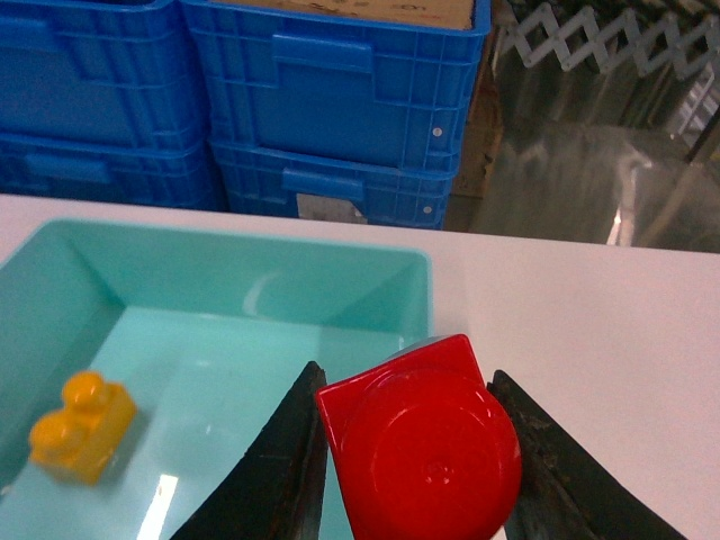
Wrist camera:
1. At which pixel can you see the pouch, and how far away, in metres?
I don't see the pouch anywhere in the frame.
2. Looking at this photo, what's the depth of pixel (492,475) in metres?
The camera is 0.069 m from pixel (492,475).
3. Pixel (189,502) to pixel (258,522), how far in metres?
approx 0.298 m
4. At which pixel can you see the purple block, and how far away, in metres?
I can't tell, because I don't see any purple block.
